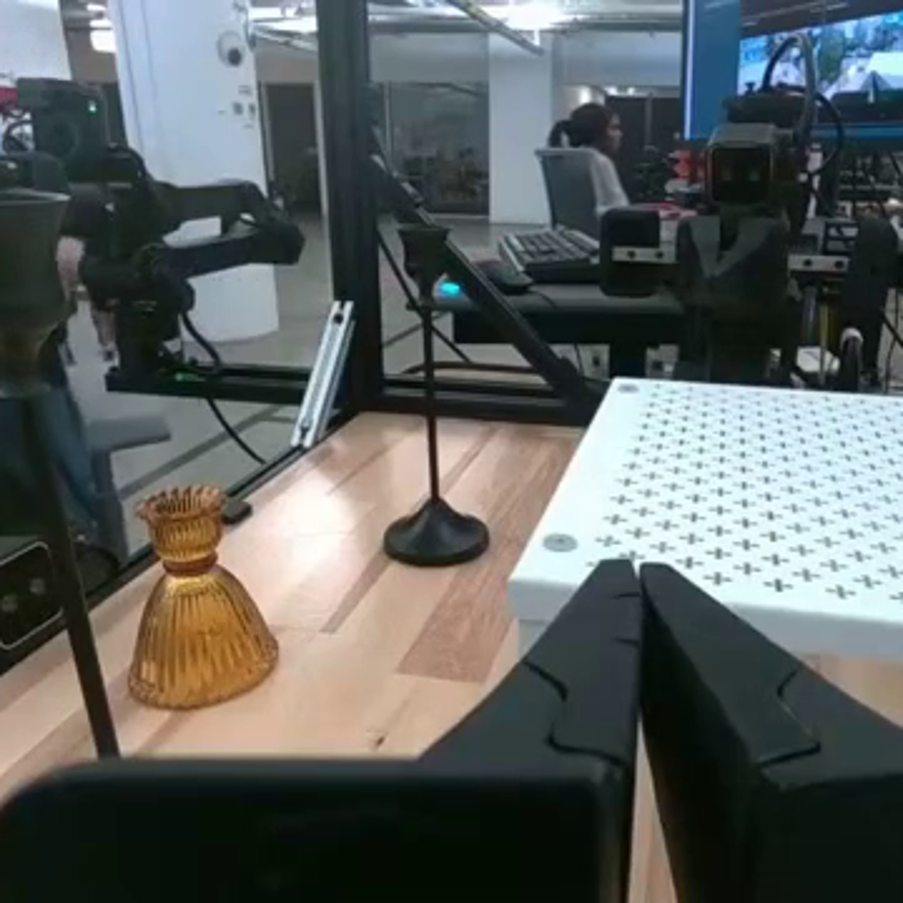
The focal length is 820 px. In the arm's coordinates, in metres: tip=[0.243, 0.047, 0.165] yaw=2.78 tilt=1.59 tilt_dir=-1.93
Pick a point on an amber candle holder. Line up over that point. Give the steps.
Amber candle holder: pixel (204, 640)
Where the gripper would land: below the picture
Offset right in the picture ≈ -0.170 m
Offset up in the picture ≈ 0.228 m
Picture right, in the arm's axes = (cos(yaw), sin(yaw)) = (cos(2.78), sin(2.78)) = (-0.935, 0.354)
Picture up, in the arm's axes = (-sin(yaw), cos(yaw)) = (-0.354, -0.935)
Move = offset right * picture right + offset up * picture up = -0.170 * (-0.935, 0.354) + 0.228 * (-0.354, -0.935) = (0.078, -0.273) m
New position = tip + move = (0.243, 0.047) + (0.078, -0.273) = (0.321, -0.226) m
Distance to move = sqrt(0.078^2 + (-0.273)^2) = 0.284 m
Lined up before the move (within 0.02 m)? 0.284 >= 0.02, so no
